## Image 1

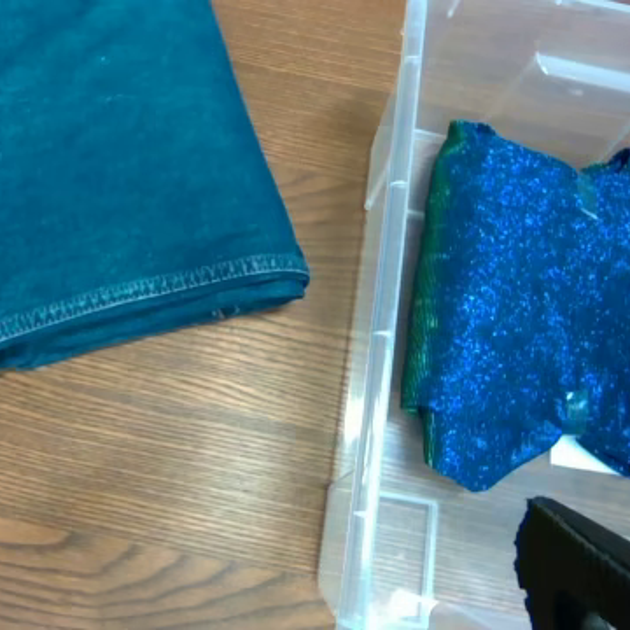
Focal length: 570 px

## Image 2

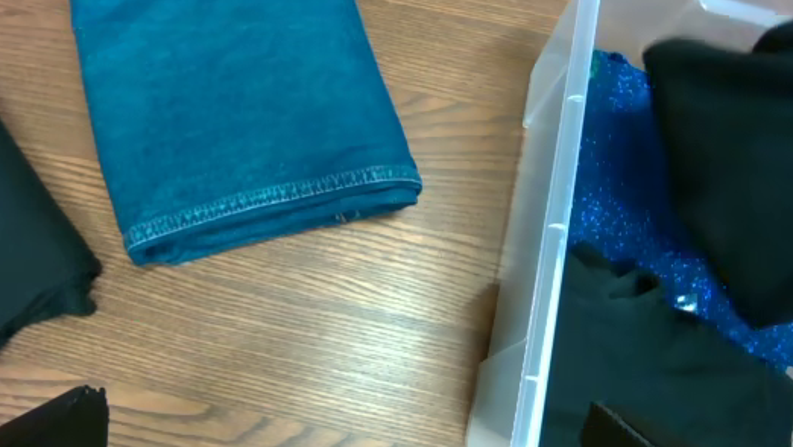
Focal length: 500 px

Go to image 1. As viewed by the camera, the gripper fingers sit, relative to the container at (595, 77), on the left.
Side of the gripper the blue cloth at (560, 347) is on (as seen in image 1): right
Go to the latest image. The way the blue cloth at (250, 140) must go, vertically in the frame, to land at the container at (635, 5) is up.
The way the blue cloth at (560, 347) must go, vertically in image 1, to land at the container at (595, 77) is up.
